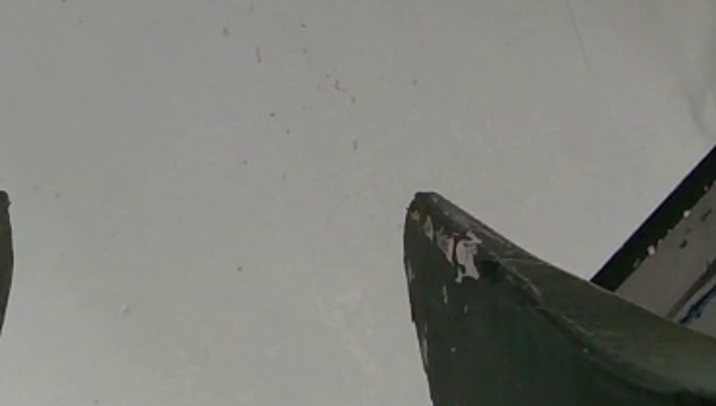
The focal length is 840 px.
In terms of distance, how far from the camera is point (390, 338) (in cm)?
40.2

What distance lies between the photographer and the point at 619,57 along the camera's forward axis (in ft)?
1.471

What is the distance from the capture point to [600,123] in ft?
1.483

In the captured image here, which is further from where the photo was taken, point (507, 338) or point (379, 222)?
point (379, 222)

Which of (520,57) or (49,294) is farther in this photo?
(520,57)

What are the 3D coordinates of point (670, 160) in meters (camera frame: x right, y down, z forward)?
(0.168, -0.025, 0.494)

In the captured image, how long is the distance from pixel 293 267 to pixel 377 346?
0.065 metres

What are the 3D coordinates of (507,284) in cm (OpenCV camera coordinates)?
(1.7, 0.9, 10.5)

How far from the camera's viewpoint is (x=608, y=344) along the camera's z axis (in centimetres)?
8.7

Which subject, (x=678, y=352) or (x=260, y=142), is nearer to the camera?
(x=678, y=352)

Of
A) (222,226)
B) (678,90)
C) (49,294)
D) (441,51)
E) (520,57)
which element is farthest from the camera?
(678,90)

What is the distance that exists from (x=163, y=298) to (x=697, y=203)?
1.074ft

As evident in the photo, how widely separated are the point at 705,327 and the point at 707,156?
0.328 feet

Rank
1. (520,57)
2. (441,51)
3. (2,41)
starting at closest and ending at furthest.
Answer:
1. (2,41)
2. (441,51)
3. (520,57)

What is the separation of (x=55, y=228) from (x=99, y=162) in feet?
0.094

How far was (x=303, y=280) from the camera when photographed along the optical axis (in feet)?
1.194

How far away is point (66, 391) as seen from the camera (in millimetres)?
310

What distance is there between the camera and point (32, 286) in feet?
0.956

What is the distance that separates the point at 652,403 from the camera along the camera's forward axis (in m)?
0.072

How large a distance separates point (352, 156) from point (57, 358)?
5.74 inches

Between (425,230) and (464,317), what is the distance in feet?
0.070

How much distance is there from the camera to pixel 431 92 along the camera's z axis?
1.248 feet

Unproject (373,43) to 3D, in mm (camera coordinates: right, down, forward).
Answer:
(6, -68, 355)
